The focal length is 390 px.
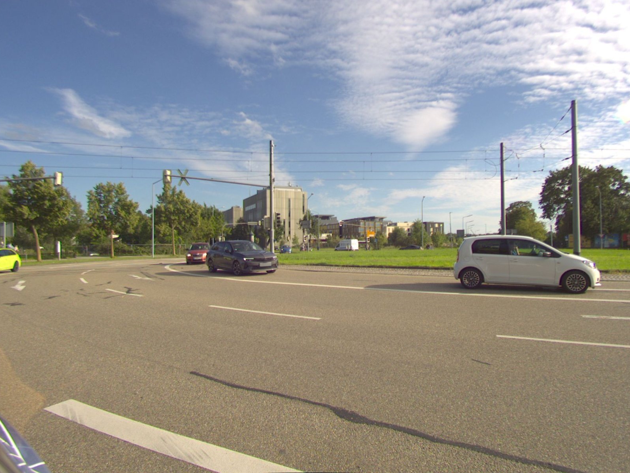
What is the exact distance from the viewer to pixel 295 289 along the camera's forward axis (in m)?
11.5

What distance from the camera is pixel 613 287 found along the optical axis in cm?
1055

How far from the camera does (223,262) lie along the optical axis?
56.0ft

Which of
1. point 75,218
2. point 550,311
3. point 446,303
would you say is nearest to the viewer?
point 550,311

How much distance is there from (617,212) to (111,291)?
8804cm

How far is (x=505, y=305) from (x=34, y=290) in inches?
564

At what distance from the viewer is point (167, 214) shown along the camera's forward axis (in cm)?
5434

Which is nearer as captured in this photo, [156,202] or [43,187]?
[43,187]

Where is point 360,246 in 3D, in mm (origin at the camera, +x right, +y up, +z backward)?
(9127, -2059, -79333)

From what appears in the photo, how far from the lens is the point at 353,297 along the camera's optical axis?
9761mm

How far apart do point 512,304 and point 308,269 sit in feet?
37.4

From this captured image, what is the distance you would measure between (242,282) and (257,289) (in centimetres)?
269

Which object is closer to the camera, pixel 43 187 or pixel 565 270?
pixel 565 270

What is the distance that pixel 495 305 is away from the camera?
8134 millimetres

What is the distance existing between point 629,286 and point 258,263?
12.5 meters

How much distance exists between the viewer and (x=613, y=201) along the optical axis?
73.5 m

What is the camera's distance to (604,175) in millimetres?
71404

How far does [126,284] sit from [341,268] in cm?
927

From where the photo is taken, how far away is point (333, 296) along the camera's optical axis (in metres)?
10.1

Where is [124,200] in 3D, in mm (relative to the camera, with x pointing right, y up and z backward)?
(-23361, 4361, -48294)

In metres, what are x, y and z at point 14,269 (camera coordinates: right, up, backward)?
(-18.43, -1.98, -24.15)

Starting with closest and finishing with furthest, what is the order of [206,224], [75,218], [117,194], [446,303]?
[446,303], [117,194], [75,218], [206,224]

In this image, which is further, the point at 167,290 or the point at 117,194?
the point at 117,194
